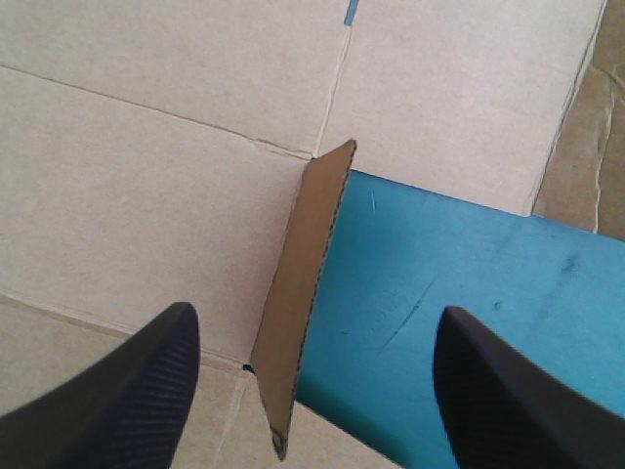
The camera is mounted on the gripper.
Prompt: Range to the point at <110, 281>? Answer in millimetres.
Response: It's 231 mm away.

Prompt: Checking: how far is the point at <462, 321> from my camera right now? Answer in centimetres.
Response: Roughly 10.9 cm from the viewpoint.

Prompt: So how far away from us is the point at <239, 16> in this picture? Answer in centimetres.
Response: Close to 21.8 cm.

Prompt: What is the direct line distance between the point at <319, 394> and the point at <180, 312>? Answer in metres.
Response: I'd say 0.145 m.

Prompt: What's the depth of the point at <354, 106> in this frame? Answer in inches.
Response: Roughly 8.6 in from the viewpoint.

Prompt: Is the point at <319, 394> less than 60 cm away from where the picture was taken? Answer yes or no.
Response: yes

